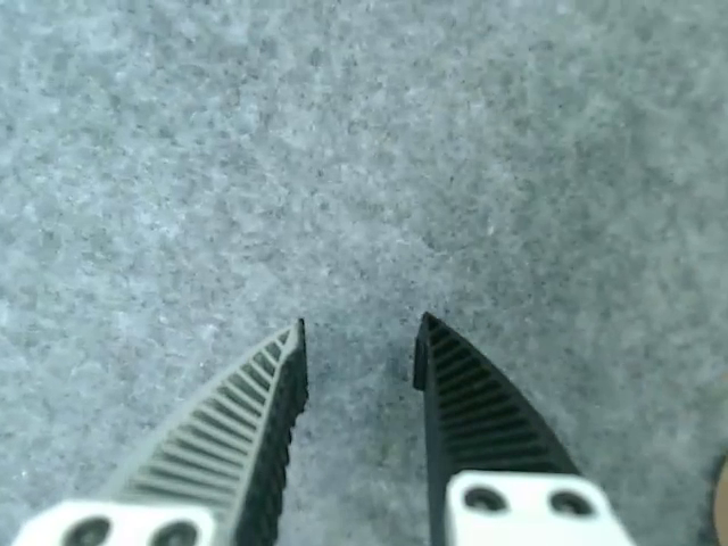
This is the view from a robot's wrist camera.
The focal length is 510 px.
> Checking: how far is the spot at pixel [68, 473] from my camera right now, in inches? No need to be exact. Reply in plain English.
The depth of the spot at pixel [68, 473] is 5 inches.
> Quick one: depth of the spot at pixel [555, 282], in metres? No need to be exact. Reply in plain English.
The distance from the camera to the spot at pixel [555, 282] is 0.13 metres.
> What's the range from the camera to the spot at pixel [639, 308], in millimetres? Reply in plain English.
The camera is separated from the spot at pixel [639, 308] by 130 millimetres.
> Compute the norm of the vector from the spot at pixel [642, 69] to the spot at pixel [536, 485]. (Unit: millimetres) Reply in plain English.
Going straight from the spot at pixel [642, 69] to the spot at pixel [536, 485] covers 96 millimetres.
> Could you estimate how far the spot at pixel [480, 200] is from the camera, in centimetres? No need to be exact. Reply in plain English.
Looking through the camera, the spot at pixel [480, 200] is about 12 centimetres away.
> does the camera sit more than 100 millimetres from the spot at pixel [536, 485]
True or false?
false
